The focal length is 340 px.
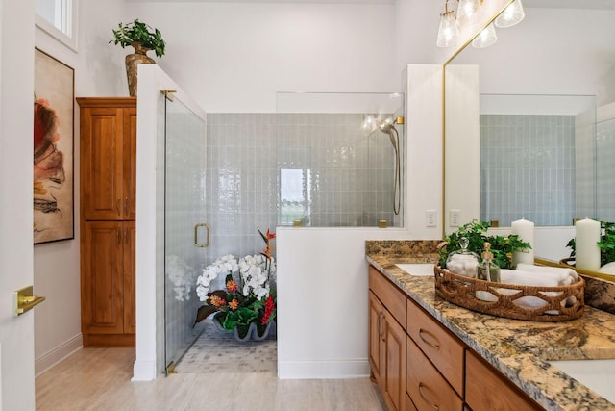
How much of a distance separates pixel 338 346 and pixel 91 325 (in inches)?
83.1

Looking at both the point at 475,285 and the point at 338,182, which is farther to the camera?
the point at 338,182

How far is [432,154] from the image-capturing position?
2363mm

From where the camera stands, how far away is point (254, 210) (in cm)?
335

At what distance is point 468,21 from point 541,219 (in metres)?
1.25

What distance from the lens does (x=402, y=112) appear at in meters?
2.43

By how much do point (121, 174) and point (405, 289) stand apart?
2484 millimetres

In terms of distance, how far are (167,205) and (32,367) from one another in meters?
1.52

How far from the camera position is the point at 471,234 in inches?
57.4

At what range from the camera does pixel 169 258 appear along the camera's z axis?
2.56 meters

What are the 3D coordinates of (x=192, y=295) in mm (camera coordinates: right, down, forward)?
(-1052, 827, 3086)

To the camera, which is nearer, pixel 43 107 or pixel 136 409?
pixel 136 409

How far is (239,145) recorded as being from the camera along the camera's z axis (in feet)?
11.0

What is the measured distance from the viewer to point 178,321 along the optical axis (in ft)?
8.97

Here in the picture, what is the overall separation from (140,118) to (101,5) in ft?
5.25

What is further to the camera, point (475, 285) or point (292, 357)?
point (292, 357)

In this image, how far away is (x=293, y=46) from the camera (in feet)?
11.0

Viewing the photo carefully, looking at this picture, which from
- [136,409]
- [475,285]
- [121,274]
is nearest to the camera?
[475,285]

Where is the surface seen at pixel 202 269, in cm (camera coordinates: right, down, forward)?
(-102, 61, 326)

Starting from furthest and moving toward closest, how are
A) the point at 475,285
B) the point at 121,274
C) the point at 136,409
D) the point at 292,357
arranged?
the point at 121,274 > the point at 292,357 > the point at 136,409 > the point at 475,285

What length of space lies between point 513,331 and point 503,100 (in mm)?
1210

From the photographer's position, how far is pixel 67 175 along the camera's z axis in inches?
106

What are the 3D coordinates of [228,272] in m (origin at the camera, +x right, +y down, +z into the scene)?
(-0.76, 0.64, 3.21)
